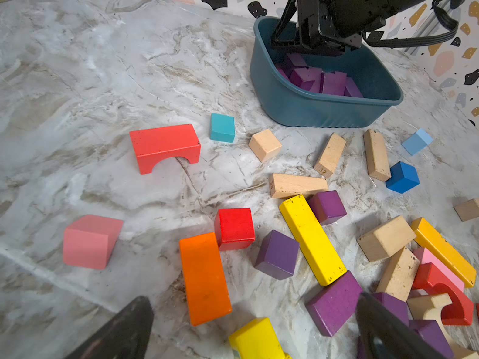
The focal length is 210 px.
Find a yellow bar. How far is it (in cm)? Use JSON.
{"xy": [321, 255], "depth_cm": 20.7}
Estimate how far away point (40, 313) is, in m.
0.135
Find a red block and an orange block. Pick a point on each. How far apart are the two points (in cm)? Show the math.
Red block: pixel (159, 143), depth ≈ 18.8 cm
Orange block: pixel (206, 286), depth ≈ 14.7 cm
Offset in the image plane ≈ 11.7 cm
Depth offset = 18.8 - 14.7 = 4.1 cm
Straight-line distance = √(offset in the image plane² + depth offset²) = √(11.7² + 4.1²) = 12.4 cm
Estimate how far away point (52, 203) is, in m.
0.166
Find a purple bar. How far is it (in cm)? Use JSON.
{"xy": [331, 307], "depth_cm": 18.7}
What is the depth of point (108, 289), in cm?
15.2
